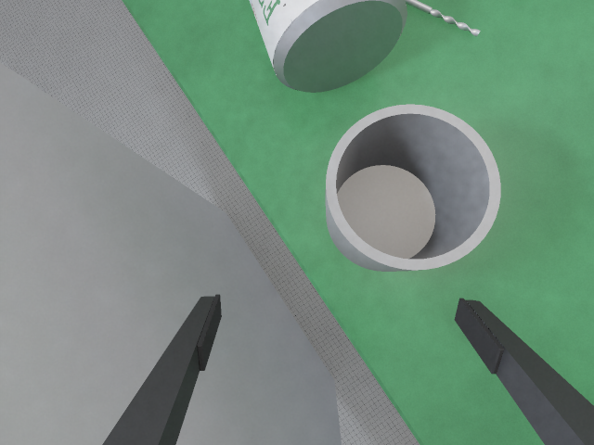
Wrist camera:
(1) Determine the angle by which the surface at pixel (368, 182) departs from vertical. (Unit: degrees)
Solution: 90
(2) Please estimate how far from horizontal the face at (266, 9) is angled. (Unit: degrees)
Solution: 60
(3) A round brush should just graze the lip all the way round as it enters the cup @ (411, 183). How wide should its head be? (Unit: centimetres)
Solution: 6.0
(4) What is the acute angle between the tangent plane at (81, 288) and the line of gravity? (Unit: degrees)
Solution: 0
